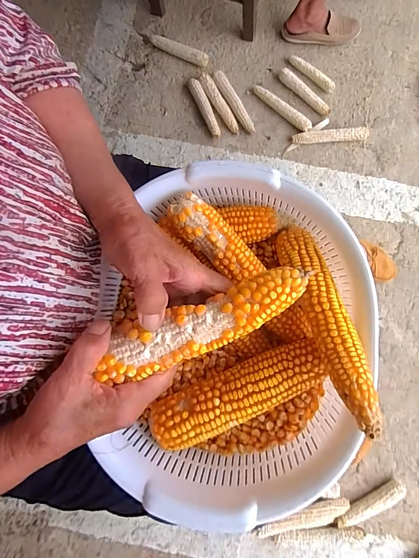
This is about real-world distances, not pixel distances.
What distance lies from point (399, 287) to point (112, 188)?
0.764m

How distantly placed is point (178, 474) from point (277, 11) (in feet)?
3.668

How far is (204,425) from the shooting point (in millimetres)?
337

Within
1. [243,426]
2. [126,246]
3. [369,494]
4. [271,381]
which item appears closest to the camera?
[126,246]

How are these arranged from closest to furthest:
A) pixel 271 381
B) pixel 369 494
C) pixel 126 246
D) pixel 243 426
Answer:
pixel 126 246 < pixel 271 381 < pixel 243 426 < pixel 369 494

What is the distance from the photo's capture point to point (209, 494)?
32.1 cm

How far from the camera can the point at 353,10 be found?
827mm

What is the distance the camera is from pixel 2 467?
267 millimetres

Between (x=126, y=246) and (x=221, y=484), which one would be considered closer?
(x=126, y=246)

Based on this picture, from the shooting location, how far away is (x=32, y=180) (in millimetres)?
241

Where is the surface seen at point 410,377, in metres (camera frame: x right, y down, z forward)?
(0.474, 0.221, 0.785)

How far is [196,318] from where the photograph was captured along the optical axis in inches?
11.22

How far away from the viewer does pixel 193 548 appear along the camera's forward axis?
30.72 inches

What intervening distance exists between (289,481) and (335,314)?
149mm

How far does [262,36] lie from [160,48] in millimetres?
296

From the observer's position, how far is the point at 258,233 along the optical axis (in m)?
0.348

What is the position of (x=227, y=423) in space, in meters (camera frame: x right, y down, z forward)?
(0.018, 0.133, 0.336)

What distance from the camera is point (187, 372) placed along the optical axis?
381 mm

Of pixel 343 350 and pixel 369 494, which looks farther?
pixel 369 494

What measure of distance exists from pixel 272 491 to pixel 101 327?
0.205 m

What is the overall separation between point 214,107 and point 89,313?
2.360ft

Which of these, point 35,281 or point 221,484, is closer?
point 35,281

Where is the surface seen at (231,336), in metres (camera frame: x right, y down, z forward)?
(0.019, 0.046, 0.287)
